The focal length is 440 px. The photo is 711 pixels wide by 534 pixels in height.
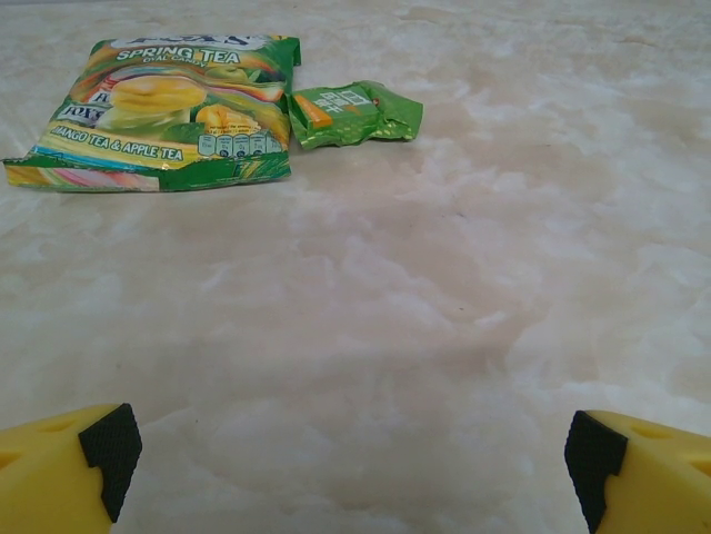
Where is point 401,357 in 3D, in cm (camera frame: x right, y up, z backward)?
(2.0, -3.3, -16.7)

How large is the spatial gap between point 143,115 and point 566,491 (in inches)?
9.61

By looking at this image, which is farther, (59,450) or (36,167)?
(36,167)

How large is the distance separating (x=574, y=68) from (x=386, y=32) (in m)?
0.137

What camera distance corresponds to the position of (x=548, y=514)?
134 mm

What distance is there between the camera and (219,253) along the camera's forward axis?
200 mm

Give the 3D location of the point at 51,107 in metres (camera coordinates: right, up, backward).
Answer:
(-0.190, 0.104, -0.276)

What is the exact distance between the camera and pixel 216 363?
0.167 meters

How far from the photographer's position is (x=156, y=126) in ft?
0.715

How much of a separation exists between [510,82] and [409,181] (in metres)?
0.121

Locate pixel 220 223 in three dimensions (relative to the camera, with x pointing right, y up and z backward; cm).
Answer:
(-6.2, 2.3, -21.2)

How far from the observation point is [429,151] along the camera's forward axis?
0.241 m

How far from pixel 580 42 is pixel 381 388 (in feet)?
0.994

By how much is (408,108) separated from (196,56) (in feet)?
0.432

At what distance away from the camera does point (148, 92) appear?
230 millimetres

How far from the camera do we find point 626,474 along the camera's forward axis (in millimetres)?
76

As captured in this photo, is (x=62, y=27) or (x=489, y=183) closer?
(x=489, y=183)

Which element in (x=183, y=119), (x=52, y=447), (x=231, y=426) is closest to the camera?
(x=52, y=447)

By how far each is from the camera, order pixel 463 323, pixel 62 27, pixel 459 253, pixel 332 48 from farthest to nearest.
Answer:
pixel 62 27 → pixel 332 48 → pixel 459 253 → pixel 463 323

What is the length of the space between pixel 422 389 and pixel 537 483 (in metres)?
0.046

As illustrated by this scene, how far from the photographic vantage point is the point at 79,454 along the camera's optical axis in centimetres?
7.9

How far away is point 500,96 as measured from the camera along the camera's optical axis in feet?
0.898

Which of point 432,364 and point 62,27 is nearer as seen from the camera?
point 432,364
